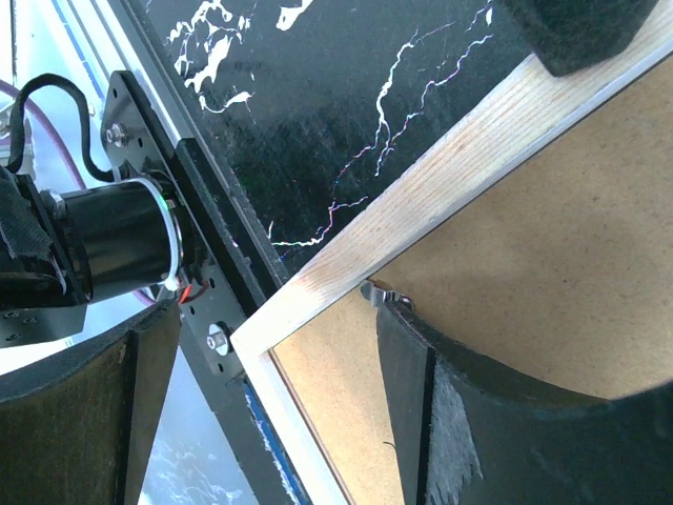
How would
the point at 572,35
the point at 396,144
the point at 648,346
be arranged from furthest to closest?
the point at 396,144 → the point at 648,346 → the point at 572,35

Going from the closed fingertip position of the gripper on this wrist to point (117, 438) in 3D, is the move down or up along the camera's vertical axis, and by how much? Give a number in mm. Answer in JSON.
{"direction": "down", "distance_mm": 21}

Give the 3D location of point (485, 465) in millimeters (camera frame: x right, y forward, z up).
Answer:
(22, 68, -31)

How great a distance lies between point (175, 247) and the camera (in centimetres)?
24.3

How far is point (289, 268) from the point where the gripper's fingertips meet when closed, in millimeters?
59

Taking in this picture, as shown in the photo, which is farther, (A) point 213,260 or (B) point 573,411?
(A) point 213,260

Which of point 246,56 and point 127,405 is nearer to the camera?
point 127,405

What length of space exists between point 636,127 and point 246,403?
0.237 m

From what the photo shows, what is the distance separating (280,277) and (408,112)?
0.329ft

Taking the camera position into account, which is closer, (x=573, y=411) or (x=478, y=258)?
(x=573, y=411)

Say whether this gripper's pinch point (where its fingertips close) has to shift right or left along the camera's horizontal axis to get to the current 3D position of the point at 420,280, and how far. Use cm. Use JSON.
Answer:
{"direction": "right", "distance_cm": 4.6}

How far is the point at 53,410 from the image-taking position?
0.223 feet

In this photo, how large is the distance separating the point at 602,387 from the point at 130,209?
0.215 metres

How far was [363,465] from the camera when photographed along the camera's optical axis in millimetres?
188

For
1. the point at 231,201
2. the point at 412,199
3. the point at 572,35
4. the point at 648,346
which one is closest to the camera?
the point at 572,35

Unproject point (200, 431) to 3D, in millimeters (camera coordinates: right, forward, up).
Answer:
(-105, 340, -138)

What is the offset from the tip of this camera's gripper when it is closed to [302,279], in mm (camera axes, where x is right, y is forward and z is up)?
(7, 21, 9)

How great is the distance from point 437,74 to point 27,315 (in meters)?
0.188

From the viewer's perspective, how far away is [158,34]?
0.766ft

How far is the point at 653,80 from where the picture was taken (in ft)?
0.301

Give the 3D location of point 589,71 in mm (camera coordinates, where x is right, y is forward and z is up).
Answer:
(48, 91, 35)

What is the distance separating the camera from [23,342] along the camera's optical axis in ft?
0.660

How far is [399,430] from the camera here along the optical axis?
4.73 inches

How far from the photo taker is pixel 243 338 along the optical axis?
0.698 feet

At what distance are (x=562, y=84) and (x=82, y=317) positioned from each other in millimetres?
221

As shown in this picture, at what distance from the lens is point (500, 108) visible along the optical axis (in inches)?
4.05

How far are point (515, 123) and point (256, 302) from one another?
16.5 centimetres
